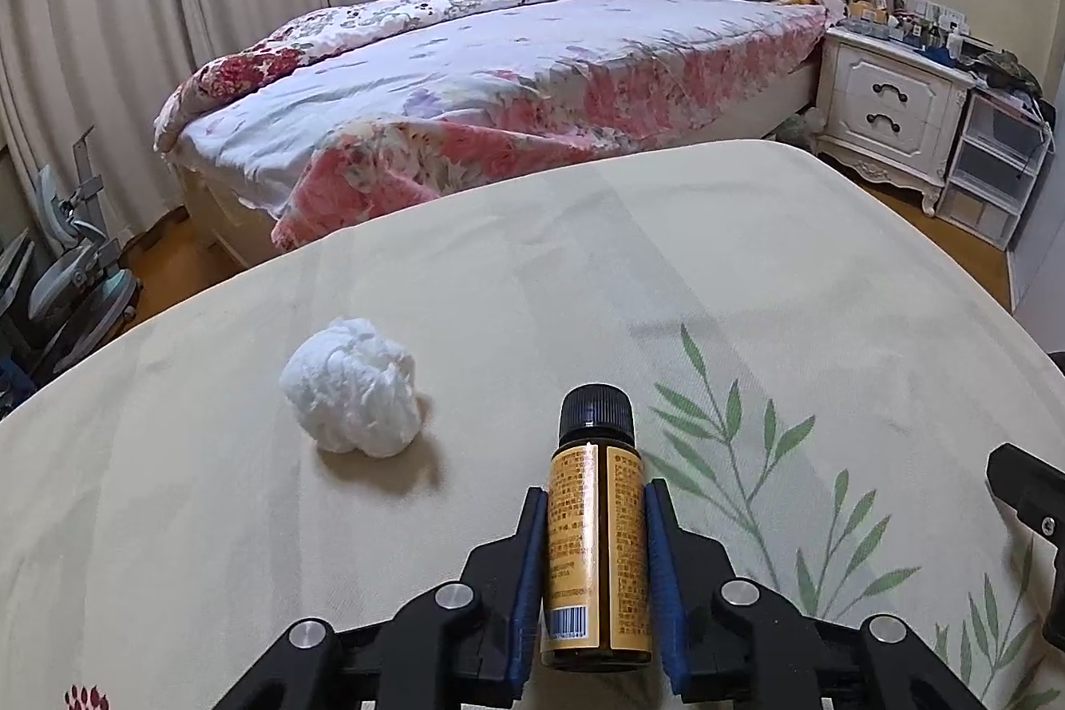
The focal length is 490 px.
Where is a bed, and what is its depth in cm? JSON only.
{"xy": [509, 69], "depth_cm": 50.8}
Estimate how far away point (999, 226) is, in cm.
124.5
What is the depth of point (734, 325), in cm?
17.7
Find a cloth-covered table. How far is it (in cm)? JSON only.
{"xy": [829, 260], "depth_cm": 20.1}
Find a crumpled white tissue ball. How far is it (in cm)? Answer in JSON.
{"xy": [354, 398], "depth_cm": 12.6}
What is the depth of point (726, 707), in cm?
9.6
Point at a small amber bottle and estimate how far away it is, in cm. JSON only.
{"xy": [599, 548], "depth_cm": 9.5}
